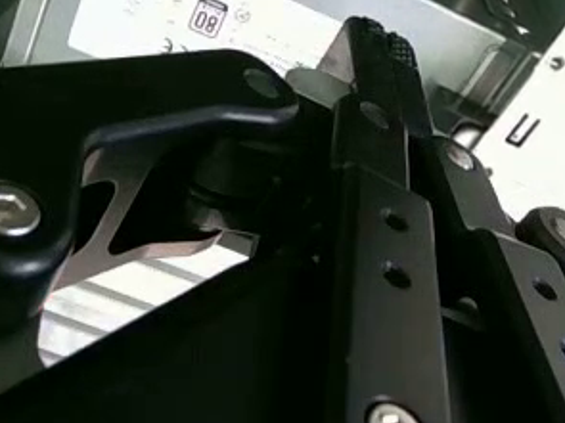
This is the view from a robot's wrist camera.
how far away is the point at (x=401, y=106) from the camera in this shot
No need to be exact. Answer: 13 cm
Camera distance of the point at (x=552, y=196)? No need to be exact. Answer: 44 cm
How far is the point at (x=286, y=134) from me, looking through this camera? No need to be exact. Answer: 11 cm
